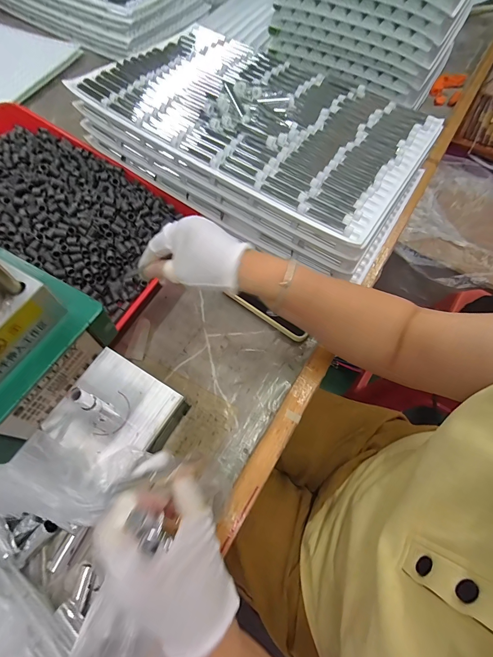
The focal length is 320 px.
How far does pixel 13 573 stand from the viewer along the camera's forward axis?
12.20 inches

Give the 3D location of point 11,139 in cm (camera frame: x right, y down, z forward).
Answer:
(-37.6, -30.2, 51.4)

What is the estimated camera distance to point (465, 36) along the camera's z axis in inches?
38.10

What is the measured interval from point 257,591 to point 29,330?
0.417 meters

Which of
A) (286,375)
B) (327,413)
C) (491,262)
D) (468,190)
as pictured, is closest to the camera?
(286,375)

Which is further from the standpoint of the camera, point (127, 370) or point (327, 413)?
point (327, 413)

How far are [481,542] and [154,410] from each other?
0.995 ft

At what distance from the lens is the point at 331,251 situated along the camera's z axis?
0.419m

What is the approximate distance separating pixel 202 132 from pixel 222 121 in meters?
0.034

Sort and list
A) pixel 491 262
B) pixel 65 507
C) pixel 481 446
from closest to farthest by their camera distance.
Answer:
pixel 481 446, pixel 65 507, pixel 491 262

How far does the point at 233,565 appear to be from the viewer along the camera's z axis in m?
0.412

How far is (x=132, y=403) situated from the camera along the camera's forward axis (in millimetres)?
371

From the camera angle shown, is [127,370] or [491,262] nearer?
[127,370]

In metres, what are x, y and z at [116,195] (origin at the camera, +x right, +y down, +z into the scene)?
(-0.199, -0.204, 0.493)

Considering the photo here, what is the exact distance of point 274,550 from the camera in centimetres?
41.1

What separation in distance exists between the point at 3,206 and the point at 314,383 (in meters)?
0.497

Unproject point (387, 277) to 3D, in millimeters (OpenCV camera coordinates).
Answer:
(420, -152, 953)

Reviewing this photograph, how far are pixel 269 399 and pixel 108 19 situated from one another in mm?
931

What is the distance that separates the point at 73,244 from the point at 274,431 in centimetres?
37.2

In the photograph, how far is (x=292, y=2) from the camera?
577mm

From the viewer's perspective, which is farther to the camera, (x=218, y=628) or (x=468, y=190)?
(x=468, y=190)

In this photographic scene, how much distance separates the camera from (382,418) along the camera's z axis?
19.64 inches

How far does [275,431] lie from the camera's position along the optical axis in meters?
0.386
